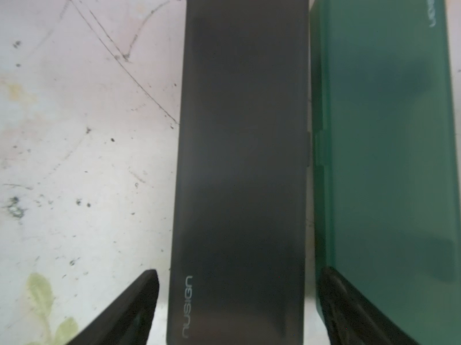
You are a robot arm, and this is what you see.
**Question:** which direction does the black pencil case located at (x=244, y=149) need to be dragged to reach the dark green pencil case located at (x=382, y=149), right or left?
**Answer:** right

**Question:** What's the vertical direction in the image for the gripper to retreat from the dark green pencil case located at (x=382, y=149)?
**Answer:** down

